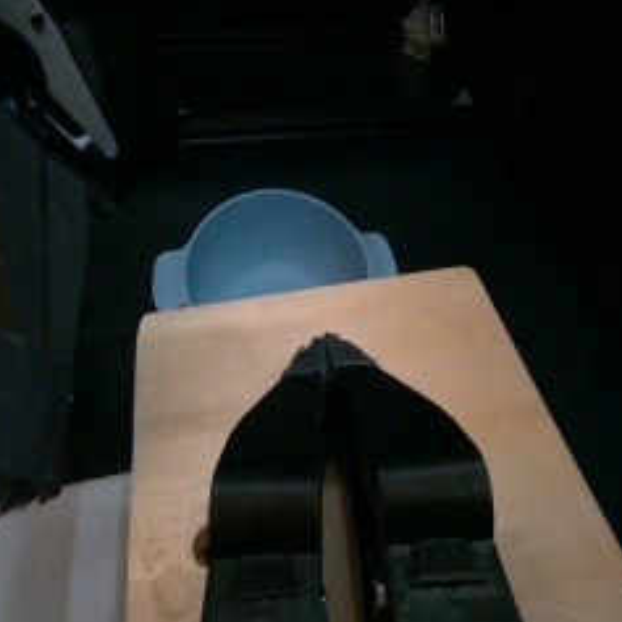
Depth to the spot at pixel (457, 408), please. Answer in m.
I'd say 0.15 m.
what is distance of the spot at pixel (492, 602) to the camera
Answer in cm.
7 cm or so.
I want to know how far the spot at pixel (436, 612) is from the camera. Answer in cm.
Estimated at 7 cm.
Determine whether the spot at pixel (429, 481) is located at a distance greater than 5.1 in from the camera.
No
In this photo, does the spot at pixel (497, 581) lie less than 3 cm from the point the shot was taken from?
No
